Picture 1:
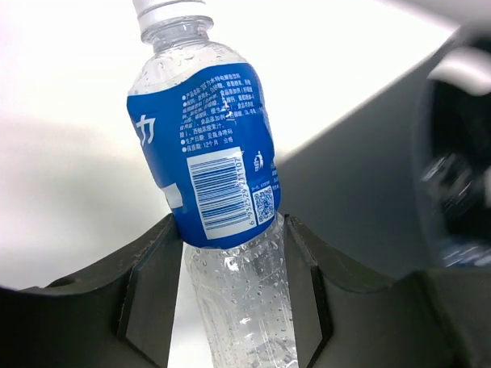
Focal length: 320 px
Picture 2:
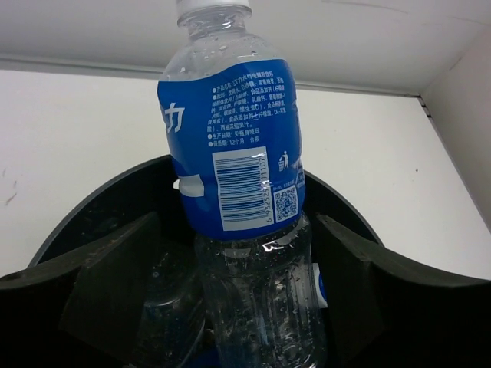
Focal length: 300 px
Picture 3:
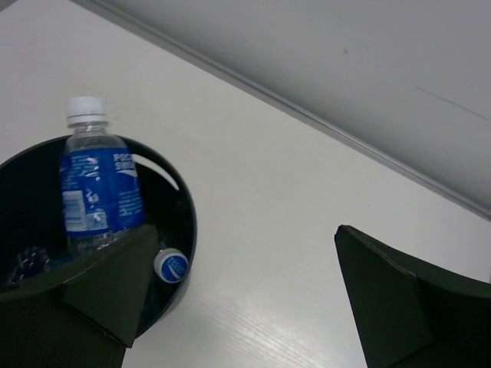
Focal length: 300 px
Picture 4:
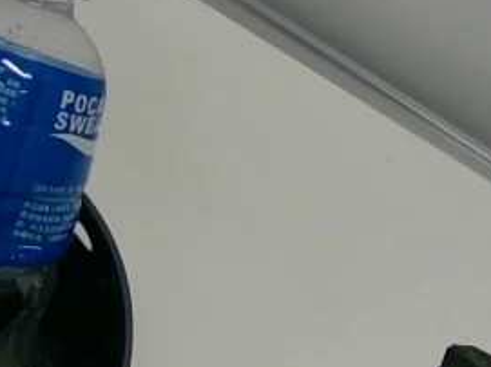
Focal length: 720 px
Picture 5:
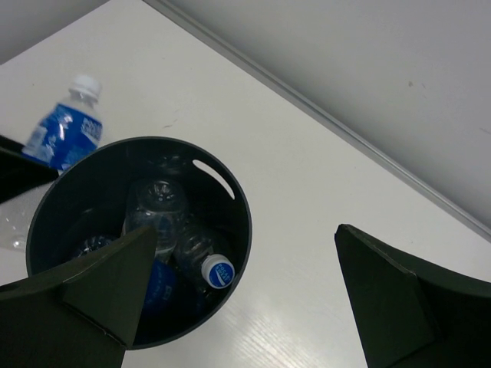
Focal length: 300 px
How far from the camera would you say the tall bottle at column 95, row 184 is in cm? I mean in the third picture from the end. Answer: Depth: 23.9 centimeters.
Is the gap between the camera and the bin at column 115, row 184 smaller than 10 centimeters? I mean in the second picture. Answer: nope
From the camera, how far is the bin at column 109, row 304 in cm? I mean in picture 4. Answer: The depth is 28.3 centimeters.
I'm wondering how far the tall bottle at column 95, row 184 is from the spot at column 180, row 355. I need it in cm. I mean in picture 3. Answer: Around 31.0 centimeters.
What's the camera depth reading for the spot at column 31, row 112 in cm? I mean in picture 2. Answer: Maybe 42.6 centimeters.
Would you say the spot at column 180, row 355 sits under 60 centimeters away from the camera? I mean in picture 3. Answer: yep
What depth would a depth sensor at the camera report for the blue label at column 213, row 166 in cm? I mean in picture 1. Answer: I'd estimate 12.0 centimeters.
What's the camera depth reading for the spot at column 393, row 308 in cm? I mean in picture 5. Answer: The depth is 9.1 centimeters.
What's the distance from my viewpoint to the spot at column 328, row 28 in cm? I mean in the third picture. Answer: About 50.0 centimeters.
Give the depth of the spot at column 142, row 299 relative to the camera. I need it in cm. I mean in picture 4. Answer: 51.9 centimeters, roughly.
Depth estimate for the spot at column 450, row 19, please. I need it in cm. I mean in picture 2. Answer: It's 57.2 centimeters away.
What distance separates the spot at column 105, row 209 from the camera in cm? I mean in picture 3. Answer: 24.2 centimeters or so.
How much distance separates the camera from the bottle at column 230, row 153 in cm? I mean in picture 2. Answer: That's 11.6 centimeters.
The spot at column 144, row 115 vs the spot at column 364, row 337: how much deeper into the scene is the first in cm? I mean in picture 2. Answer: Approximately 38.6 centimeters.
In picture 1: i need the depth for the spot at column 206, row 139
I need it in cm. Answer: The camera is 11.9 centimeters from the spot at column 206, row 139.
